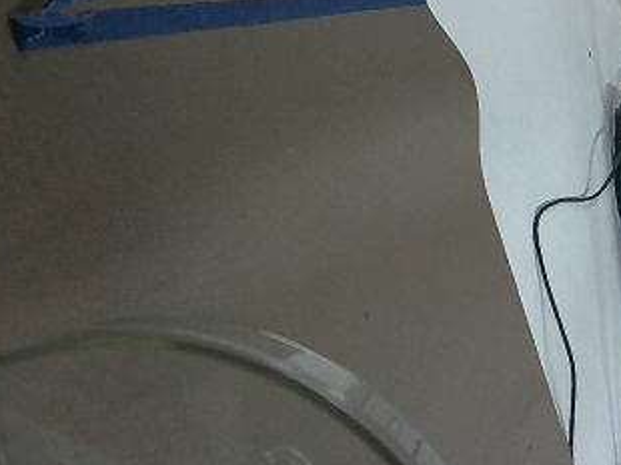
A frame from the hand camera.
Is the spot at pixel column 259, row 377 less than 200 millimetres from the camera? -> no
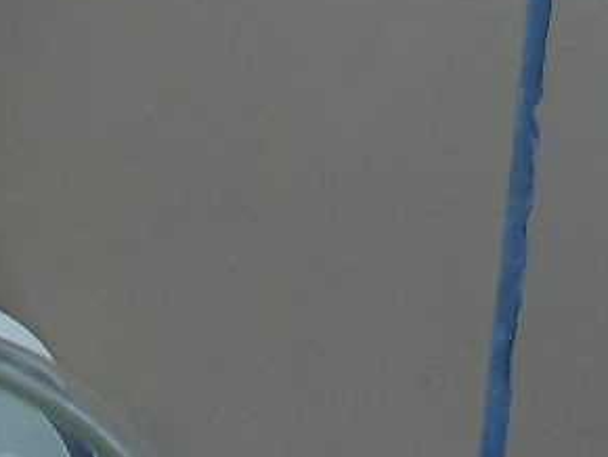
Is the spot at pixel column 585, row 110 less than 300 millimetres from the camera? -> no
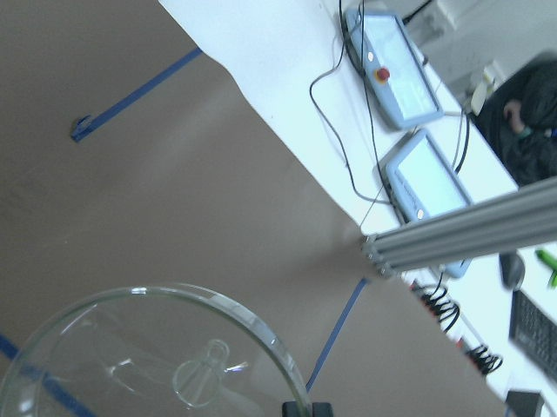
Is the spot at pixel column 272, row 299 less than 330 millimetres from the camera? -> no
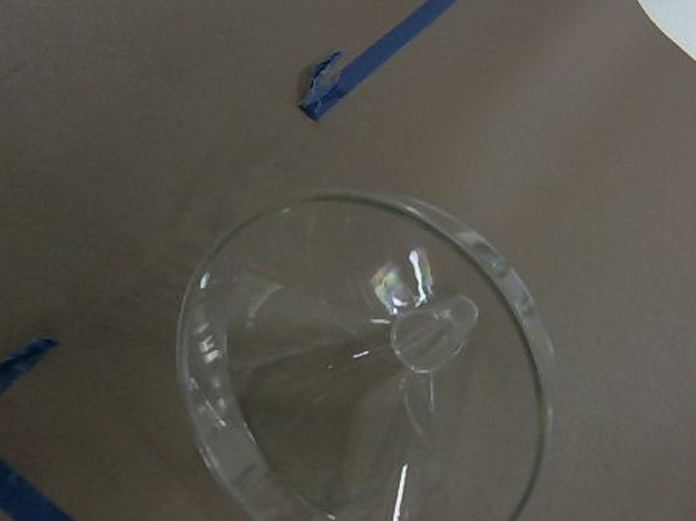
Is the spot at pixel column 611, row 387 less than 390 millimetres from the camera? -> yes
